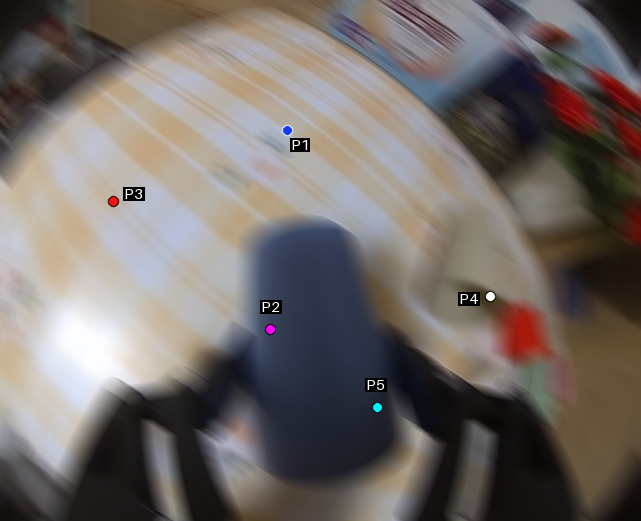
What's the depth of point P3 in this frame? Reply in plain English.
About 11.8 cm.
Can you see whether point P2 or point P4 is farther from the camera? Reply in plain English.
Looks like point P4.
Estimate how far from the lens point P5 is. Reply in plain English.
About 7.4 cm from the camera.
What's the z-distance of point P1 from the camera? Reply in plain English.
Roughly 18.4 cm.
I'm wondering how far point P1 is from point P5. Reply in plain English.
Just about 20.2 cm.
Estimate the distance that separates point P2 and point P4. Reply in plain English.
About 18.9 cm.
